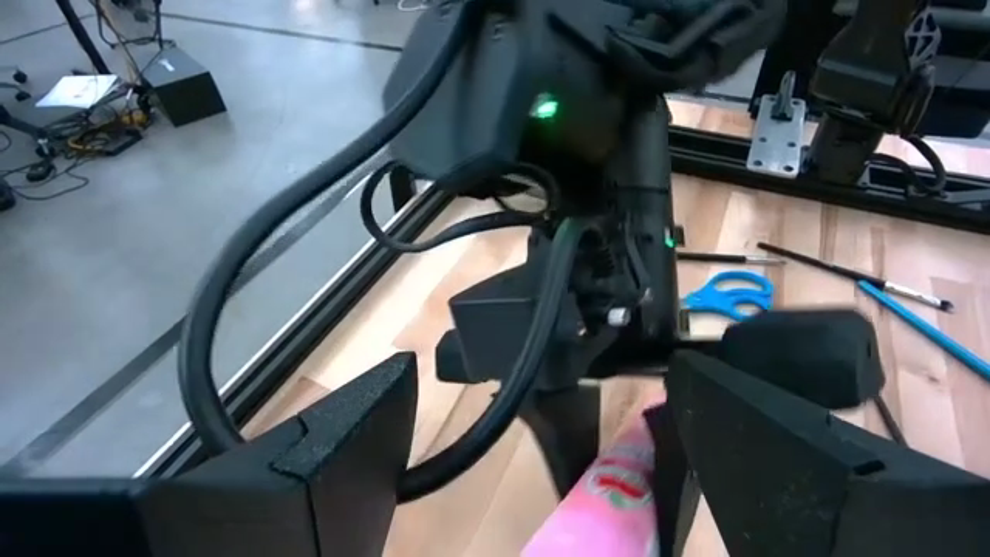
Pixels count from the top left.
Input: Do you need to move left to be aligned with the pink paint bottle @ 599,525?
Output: No
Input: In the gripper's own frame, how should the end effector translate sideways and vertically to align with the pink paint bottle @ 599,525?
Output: Move 24mm to the right and 80mm down.
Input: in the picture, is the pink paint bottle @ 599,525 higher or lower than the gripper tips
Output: In the picture, the pink paint bottle @ 599,525 appears lower than the gripper tips.
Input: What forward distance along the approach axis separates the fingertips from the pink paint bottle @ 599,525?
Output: About 35mm, forward only.
